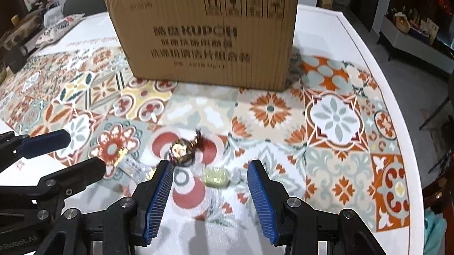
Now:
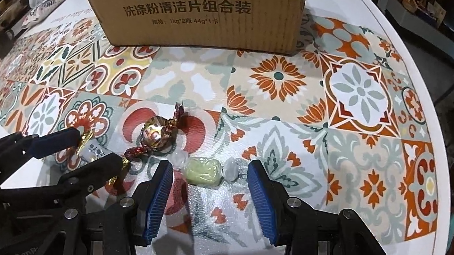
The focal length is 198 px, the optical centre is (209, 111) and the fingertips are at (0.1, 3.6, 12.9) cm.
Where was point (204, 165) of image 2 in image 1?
[216, 172]
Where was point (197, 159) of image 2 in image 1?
[211, 168]
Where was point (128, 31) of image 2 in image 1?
[152, 68]
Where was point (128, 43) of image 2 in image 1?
[150, 77]
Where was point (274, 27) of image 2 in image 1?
[268, 72]
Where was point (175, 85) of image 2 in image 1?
[192, 115]
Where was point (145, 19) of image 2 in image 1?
[168, 61]
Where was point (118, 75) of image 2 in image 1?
[143, 104]
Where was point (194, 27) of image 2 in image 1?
[207, 70]
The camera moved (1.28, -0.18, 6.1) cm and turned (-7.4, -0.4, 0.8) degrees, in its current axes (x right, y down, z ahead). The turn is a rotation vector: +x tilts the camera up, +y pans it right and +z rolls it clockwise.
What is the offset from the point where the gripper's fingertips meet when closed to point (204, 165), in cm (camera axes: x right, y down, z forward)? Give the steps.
In image 1: (216, 172)
Lens distortion: small
Without the rotation = (216, 172) rotated by (7.4, 0.4, -0.8) degrees = (218, 145)
Shift in y = 145 - 165 = -20 px
Pixels from centre = 145 - 111 = 34 px
Depth = (focal length · move down - pixels from centre · move ahead) / shift = (198 · (-0.18) - 34 · 6.1) / (-20) = (-35.64 - 207.4) / (-20) = -243.04 / (-20) = 12.2 cm
Right of the camera = (x - centre x) · depth / focal length = (204 - 209) · 12.2 / 198 = -0.3 cm
Down from the camera = (y - centre y) · depth / focal length = (165 - 111) · 12.2 / 198 = 3.3 cm
From the fingertips = (right, down, depth) - fingertips = (-0.3, 3.3, 12.2) - (0.1, 3.6, 12.9) = (-0.4, -0.3, -0.7) cm
Between the fingers? yes
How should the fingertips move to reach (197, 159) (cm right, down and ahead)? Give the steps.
In image 1: (211, 168)
Lens distortion: too large to triangulate
Depth ≈ 13.3 cm
Right of the camera = (x - centre x) · depth / focal length = (197 - 209) · 13.3 / 198 = -0.8 cm
Down from the camera = (y - centre y) · depth / focal length = (159 - 111) · 13.3 / 198 = 3.2 cm
From the fingertips = (right, down, depth) - fingertips = (-0.8, 3.2, 13.3) - (0.1, 3.6, 12.9) = (-0.9, -0.4, 0.4) cm
Between the fingers? yes
